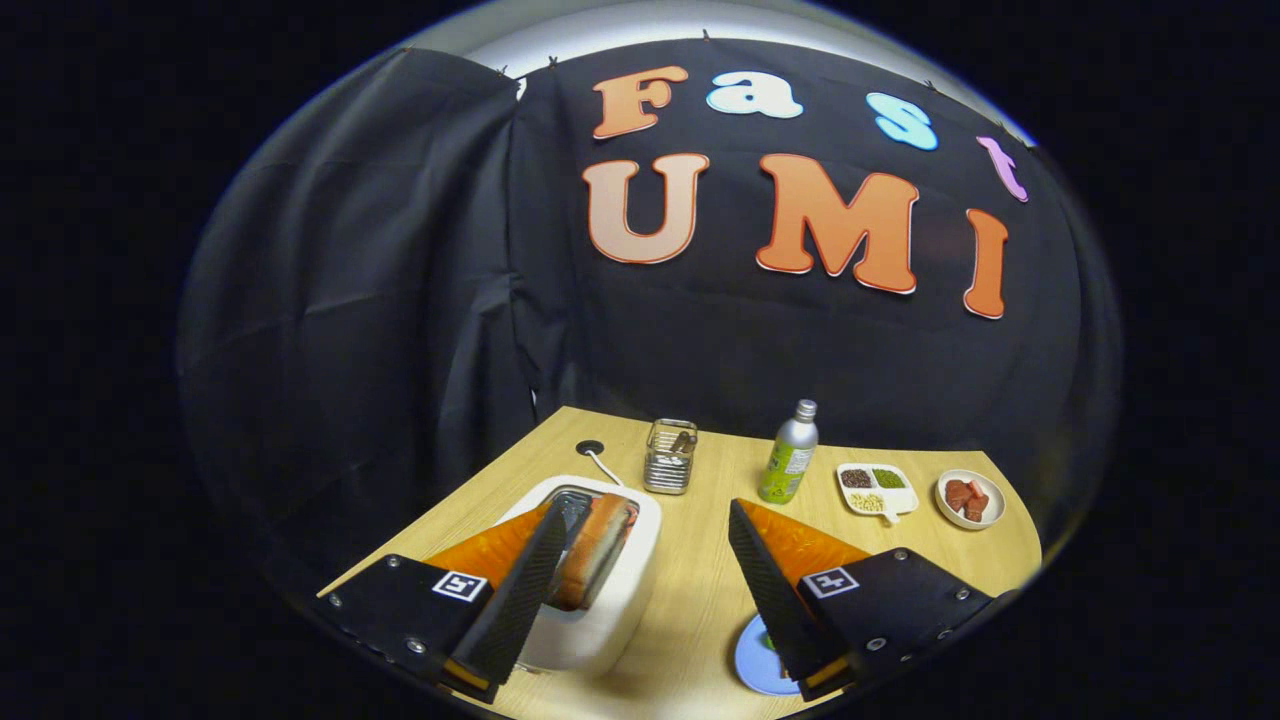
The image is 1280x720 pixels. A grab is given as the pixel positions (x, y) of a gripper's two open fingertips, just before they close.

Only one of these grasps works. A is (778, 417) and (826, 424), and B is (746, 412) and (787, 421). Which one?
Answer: A

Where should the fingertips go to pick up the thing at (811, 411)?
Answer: [[782, 418], [822, 424]]

